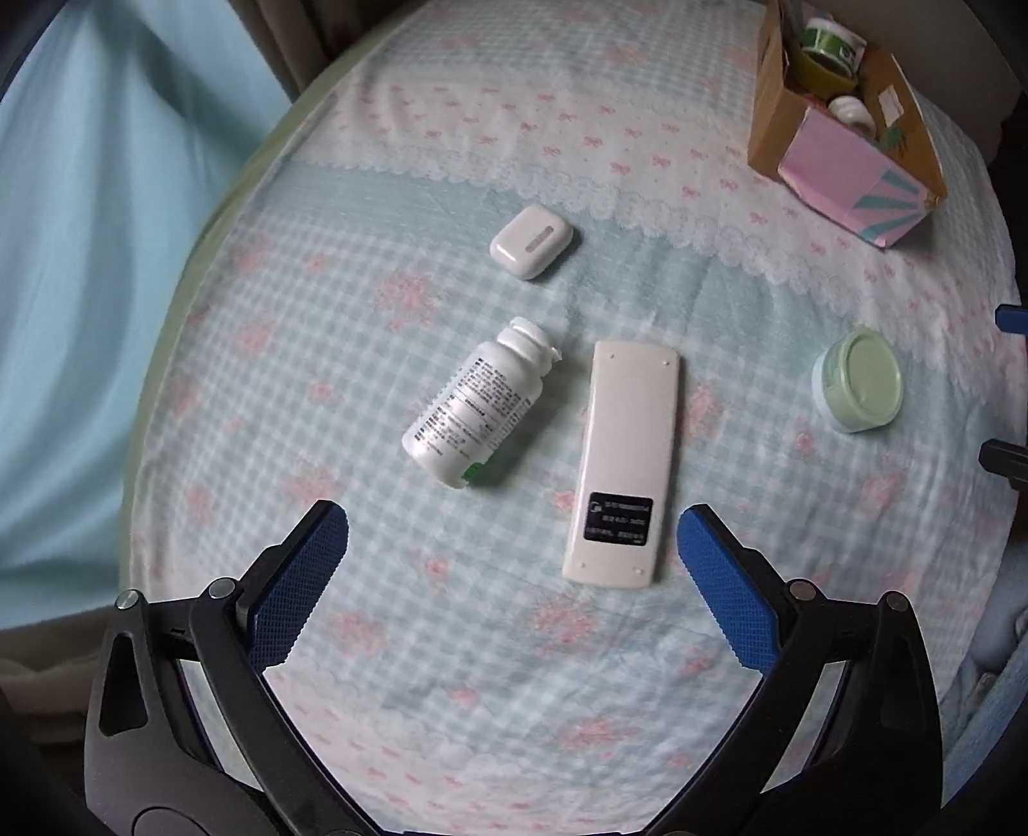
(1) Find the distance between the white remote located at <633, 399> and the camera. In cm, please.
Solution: I'd say 23.5 cm.
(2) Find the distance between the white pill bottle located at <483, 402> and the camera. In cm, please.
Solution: I'd say 22.0 cm.
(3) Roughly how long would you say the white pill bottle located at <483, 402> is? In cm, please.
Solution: Around 10.6 cm, longest side.
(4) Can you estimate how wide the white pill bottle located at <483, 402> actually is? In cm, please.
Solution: I'd estimate 4.5 cm.
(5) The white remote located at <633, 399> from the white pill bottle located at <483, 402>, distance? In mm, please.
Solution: Close to 91 mm.
